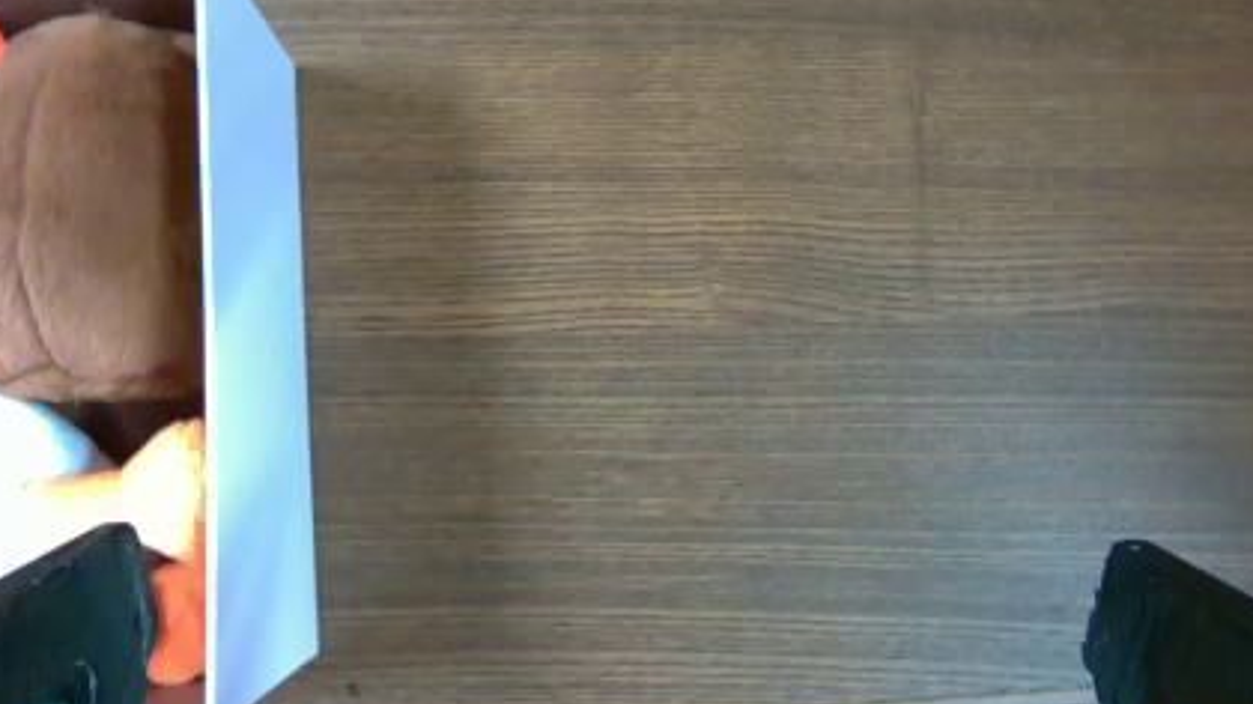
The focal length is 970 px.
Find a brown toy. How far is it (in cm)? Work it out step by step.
Pixel: (73, 287)
Opposite edges: (73, 16), (73, 401)
Apparent size = 401 - 16 = 385 px
Real size ≈ 9.8 cm
Distance from the camera = focal length · real size / apparent size = 970 · 9.8 / 385 = 24.7 cm
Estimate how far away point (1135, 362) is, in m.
0.327
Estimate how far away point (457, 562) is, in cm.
29.6
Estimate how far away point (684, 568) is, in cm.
30.0
